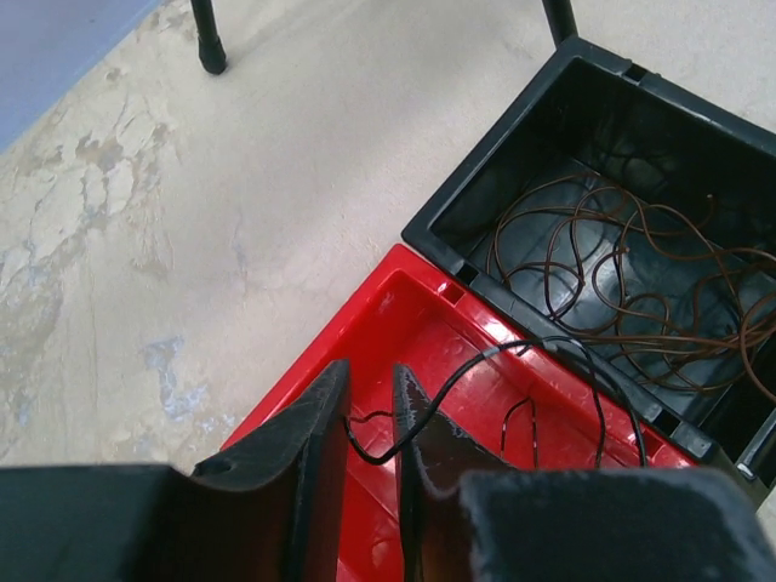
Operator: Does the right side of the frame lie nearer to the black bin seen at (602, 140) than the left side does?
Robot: Yes.
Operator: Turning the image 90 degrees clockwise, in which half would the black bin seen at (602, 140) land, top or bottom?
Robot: Bottom.
